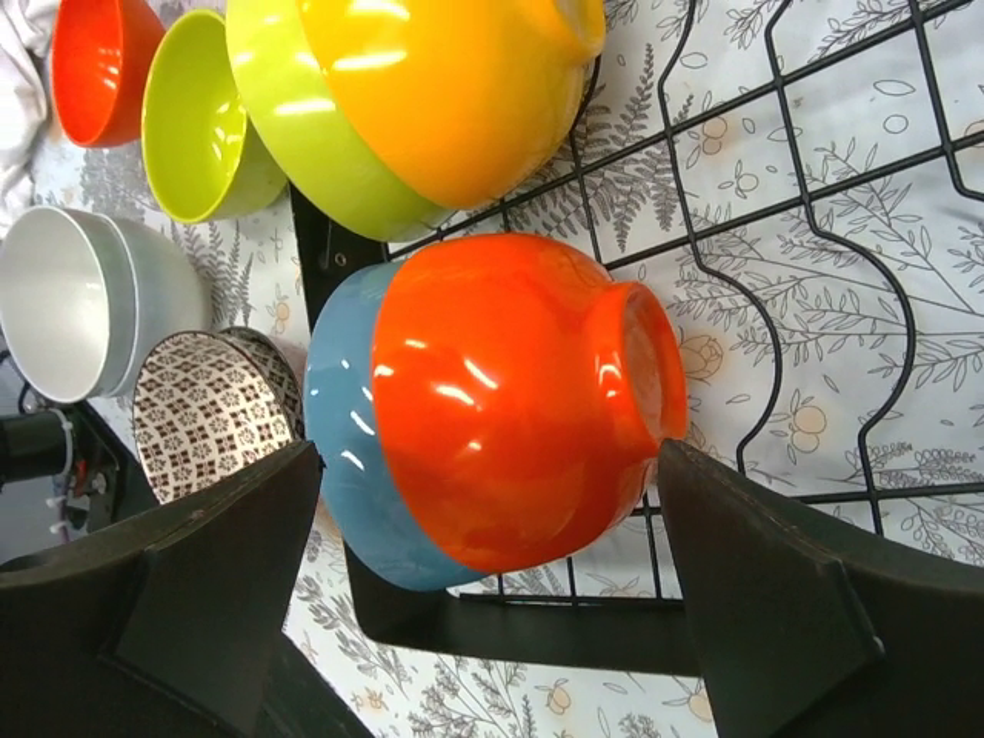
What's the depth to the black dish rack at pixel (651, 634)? 7.6 inches
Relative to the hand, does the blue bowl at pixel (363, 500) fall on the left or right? left
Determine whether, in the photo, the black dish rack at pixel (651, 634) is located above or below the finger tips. below
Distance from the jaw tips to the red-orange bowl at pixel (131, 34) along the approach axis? 12.2 inches
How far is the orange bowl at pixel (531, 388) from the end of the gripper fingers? 0.8 inches
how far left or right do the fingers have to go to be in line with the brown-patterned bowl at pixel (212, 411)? 6.2 inches to the left
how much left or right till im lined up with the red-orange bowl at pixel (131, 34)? 8.7 inches to the left
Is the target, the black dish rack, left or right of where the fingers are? right
